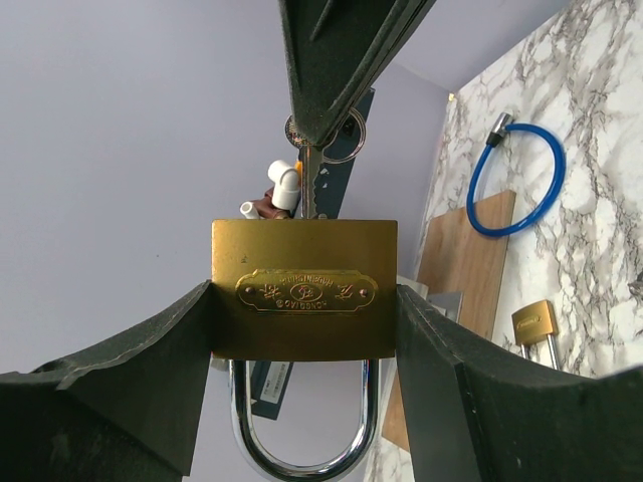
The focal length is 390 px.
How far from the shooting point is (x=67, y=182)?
654 mm

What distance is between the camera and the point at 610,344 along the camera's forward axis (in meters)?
0.414

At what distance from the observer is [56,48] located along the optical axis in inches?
26.89

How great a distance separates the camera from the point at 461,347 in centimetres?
8.7

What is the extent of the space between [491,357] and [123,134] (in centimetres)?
76.6

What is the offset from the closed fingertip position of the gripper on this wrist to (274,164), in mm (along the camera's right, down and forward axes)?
(-65, -136, 418)

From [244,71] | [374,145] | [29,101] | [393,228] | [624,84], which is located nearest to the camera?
[393,228]

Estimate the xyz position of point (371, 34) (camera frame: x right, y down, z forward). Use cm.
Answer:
(1.6, -7.4, 13.6)

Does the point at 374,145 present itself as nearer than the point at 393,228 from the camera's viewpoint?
No

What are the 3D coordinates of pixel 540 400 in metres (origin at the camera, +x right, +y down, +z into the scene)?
(0.026, 0.019, 0.047)

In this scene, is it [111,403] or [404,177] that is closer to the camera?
[111,403]

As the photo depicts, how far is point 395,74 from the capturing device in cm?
94.7

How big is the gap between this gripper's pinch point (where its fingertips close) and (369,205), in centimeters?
72.8

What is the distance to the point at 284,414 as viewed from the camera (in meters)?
0.725

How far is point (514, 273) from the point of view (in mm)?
577

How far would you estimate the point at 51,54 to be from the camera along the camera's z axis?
26.72 inches

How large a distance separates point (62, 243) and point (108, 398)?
2.261ft

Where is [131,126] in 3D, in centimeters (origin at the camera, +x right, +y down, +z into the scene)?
(-34.9, -21.6, 70.5)

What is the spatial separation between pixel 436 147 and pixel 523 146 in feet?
1.023

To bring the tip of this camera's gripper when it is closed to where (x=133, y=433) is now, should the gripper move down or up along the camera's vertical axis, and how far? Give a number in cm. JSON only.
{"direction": "down", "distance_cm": 1.9}

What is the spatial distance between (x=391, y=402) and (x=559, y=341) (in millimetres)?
351

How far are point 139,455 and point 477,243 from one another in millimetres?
651

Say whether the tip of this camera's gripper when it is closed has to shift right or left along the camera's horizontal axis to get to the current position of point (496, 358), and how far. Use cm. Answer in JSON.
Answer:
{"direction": "right", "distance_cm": 4.2}

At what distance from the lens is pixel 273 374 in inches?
17.37

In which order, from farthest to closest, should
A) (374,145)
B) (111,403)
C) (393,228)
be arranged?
1. (374,145)
2. (393,228)
3. (111,403)

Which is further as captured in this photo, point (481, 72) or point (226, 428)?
point (481, 72)

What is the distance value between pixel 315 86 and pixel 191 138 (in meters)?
0.664
